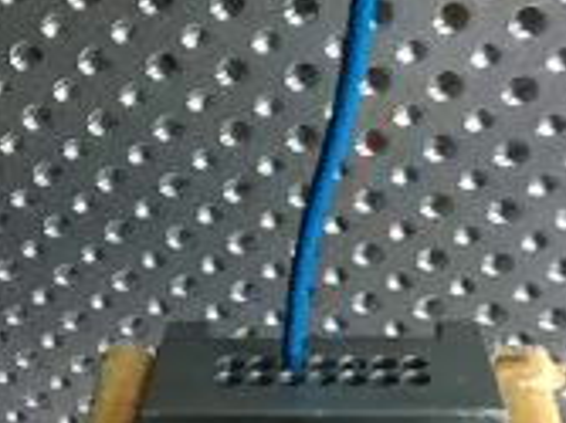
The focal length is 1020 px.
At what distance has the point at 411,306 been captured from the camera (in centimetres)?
32.6

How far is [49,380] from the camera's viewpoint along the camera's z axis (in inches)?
14.61

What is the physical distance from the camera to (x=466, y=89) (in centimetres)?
28.1

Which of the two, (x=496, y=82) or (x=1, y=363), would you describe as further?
(x=1, y=363)

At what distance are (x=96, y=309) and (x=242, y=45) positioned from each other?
11.5 centimetres

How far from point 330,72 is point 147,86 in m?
0.05

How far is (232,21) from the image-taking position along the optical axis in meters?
0.28

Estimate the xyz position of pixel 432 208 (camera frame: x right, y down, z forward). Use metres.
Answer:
(0.045, -0.001, 0.308)

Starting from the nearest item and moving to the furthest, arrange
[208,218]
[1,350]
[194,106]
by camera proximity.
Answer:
[194,106]
[208,218]
[1,350]

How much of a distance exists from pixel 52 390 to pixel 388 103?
17.2cm

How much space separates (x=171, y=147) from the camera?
30.7cm

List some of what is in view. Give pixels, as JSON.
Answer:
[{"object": "dark connector block", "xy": [320, 394]}, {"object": "blue cable", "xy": [340, 130]}]

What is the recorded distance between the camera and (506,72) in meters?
0.28

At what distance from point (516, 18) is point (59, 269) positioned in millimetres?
168

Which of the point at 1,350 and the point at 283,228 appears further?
the point at 1,350

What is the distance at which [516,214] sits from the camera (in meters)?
0.30

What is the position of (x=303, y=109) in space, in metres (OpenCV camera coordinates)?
(0.006, -0.029, 0.292)

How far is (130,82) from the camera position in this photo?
29.6 centimetres
